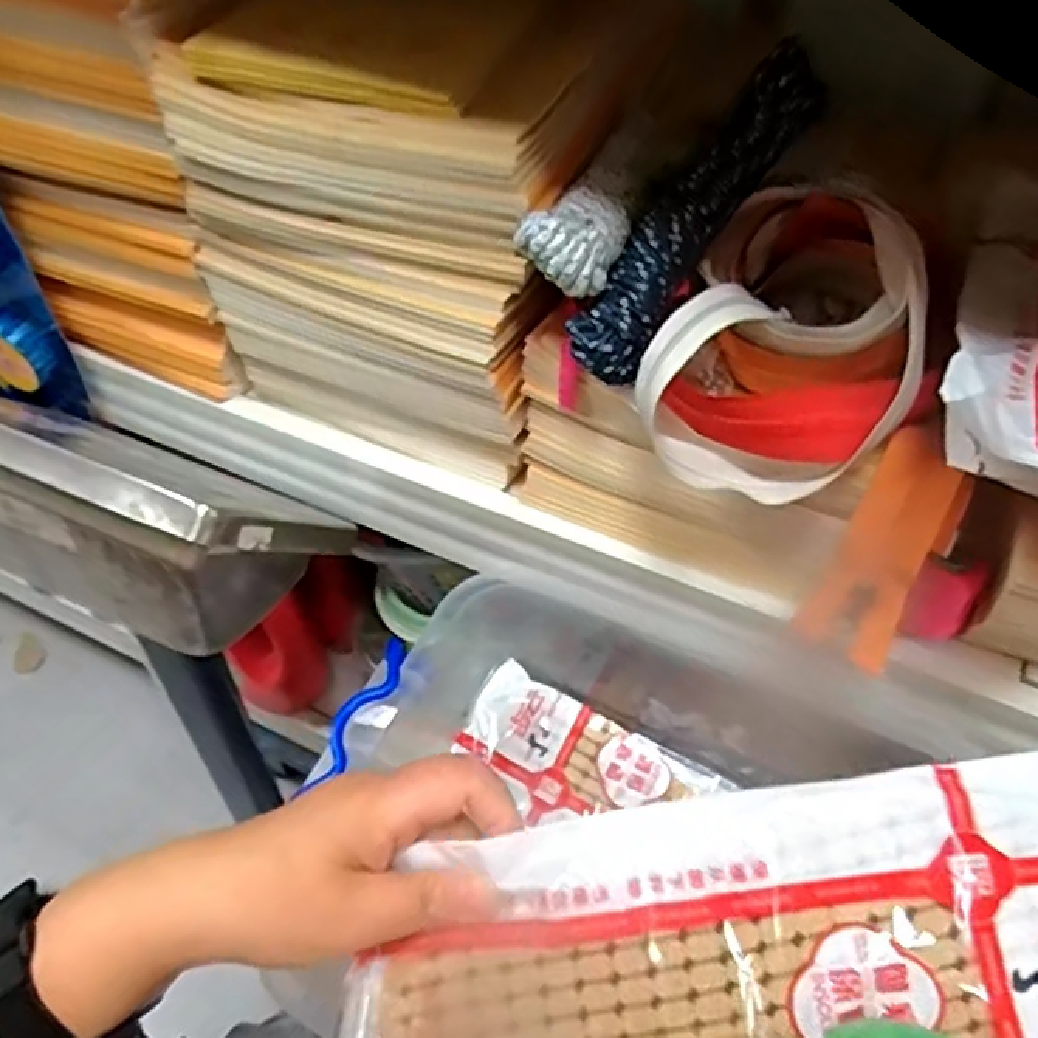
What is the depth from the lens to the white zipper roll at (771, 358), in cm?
37.1
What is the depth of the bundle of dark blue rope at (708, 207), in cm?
38.1
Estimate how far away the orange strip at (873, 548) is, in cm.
36.1
